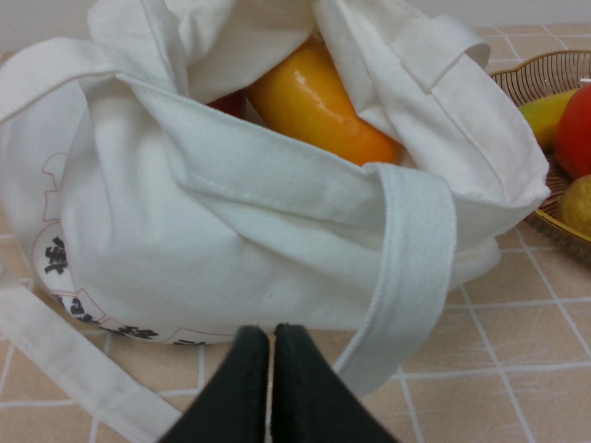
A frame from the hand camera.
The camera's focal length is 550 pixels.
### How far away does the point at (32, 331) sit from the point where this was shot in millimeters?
About 264 mm.

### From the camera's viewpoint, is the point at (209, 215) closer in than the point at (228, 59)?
Yep.

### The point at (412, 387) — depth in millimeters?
About 262 mm.

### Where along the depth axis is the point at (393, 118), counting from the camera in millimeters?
About 255 mm.

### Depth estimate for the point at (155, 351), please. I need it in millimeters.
About 271 mm.

